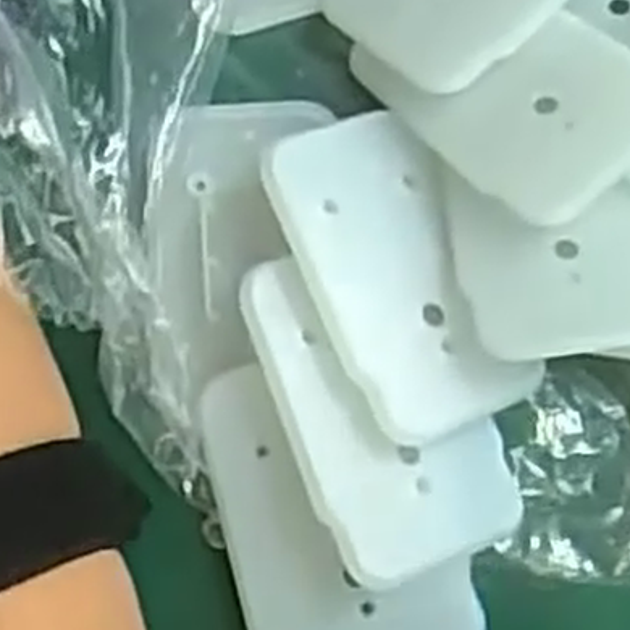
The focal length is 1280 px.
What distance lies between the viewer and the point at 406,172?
0.888 feet

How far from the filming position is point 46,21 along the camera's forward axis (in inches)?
10.13

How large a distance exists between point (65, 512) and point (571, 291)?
106 mm

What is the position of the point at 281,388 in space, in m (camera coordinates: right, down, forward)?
(-0.006, 0.014, 0.256)

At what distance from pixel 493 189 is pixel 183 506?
9.0cm

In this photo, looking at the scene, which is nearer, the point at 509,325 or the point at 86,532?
the point at 86,532

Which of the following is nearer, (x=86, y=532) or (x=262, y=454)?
(x=86, y=532)

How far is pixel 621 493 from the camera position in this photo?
268 millimetres

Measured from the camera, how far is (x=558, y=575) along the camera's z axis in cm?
26.3

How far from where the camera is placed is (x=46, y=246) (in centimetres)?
23.8

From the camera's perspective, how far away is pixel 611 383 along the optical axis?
274 mm

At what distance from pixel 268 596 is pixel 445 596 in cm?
3.5

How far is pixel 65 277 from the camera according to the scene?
0.785 ft

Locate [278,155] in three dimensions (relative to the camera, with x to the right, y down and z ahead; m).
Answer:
(-0.007, -0.032, 0.260)

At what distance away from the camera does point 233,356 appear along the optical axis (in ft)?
0.884

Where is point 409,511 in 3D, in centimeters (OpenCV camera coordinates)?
(1.9, 3.9, 25.6)

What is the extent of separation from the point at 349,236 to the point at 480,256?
0.088ft

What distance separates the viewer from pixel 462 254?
25.9 cm

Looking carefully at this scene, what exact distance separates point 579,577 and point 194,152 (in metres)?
0.120

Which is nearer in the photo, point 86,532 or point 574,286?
point 86,532
